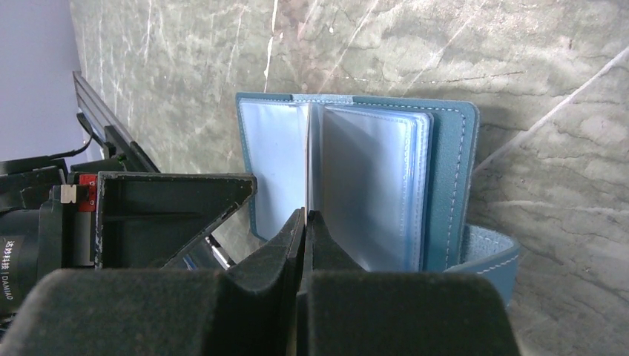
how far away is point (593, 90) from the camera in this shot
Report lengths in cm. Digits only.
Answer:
8.9
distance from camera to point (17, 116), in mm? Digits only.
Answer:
551
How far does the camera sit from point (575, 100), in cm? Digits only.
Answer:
9.2
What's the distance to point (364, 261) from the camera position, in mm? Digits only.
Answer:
155
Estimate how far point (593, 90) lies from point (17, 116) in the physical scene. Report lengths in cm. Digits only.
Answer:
76.2
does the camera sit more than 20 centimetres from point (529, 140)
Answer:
No.
